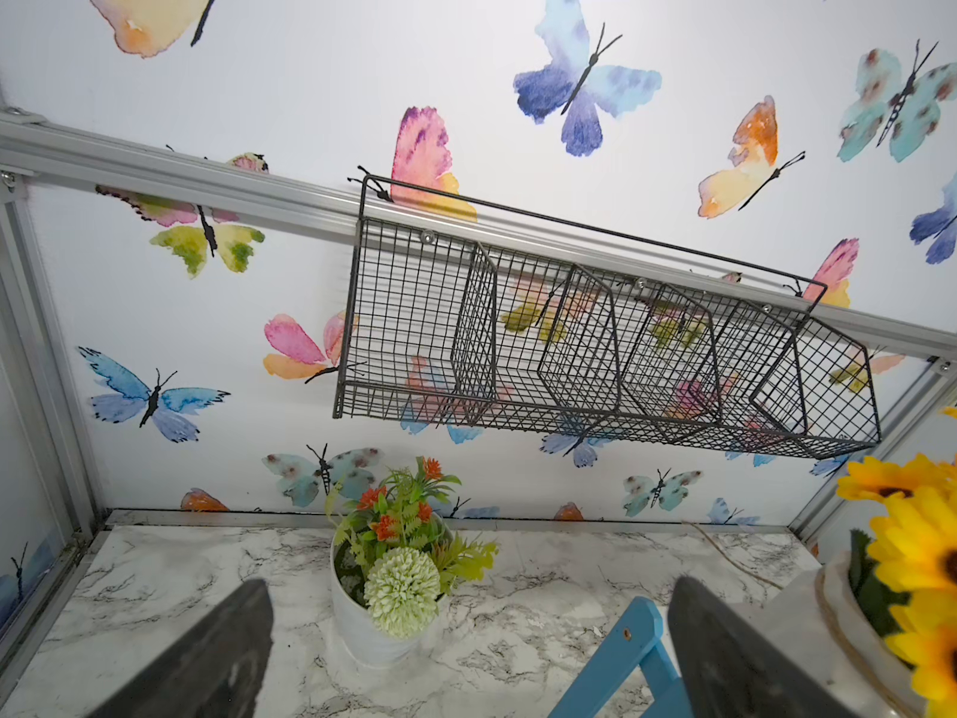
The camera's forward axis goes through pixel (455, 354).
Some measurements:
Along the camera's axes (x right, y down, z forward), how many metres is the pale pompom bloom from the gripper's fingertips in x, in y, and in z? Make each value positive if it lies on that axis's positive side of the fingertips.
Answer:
(-0.049, 0.120, 0.238)
